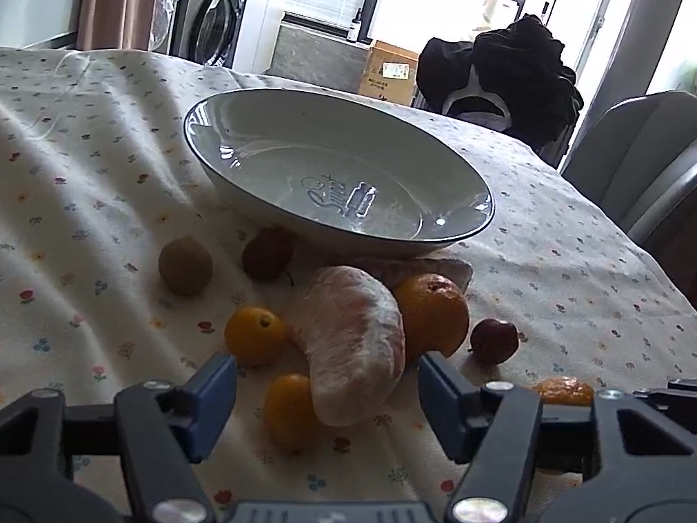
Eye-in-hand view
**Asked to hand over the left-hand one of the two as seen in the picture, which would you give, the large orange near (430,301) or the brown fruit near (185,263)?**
the brown fruit

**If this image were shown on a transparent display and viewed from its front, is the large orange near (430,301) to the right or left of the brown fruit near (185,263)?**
right

